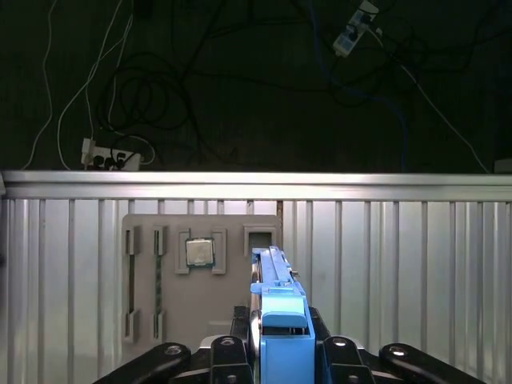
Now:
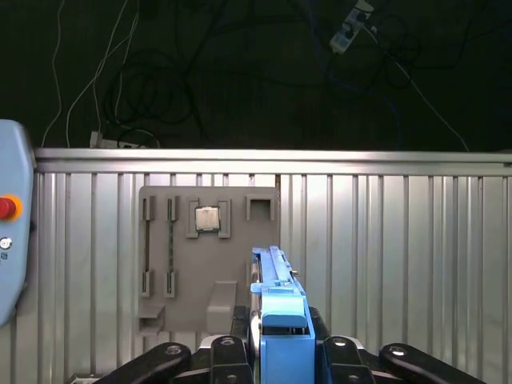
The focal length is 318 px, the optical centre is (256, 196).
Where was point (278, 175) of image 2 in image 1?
[279, 201]
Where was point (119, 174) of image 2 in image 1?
[100, 200]
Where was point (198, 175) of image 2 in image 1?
[189, 201]
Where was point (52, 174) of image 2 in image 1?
[24, 200]
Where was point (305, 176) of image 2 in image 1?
[310, 202]
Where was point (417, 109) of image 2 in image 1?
[424, 114]
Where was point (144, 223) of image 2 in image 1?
[127, 258]
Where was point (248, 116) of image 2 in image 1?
[247, 122]
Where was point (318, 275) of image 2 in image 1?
[325, 314]
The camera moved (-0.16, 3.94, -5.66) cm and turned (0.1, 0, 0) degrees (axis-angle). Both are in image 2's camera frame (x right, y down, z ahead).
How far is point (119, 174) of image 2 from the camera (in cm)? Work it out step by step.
In image 1: (100, 200)
Lens distortion: small
With the camera's turn undone = (100, 200) rotated by (-0.1, 0, 0) degrees = (100, 201)
Disparity in y = 201 - 174 = 27 px
Pixels from centre = 201 - 196 = 5 px
Depth = (focal length * move down - pixels from centre * move ahead) / disparity = (318 * 3.94 - 5 * (-5.66)) / 27 = (1252.92 - (-28.3)) / 27 = 1281.22 / 27 = 47.5 cm
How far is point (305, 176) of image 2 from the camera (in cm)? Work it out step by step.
In image 1: (310, 202)
Lens distortion: small
With the camera's turn undone = (310, 202) rotated by (-0.1, 0, 0) degrees = (310, 203)
Disparity in y = 203 - 176 = 27 px
Pixels from centre = 203 - 196 = 7 px
Depth = (focal length * move down - pixels from centre * move ahead) / disparity = (318 * 3.94 - 7 * (-5.66)) / 27 = (1252.92 - (-39.62)) / 27 = 1292.54 / 27 = 47.9 cm
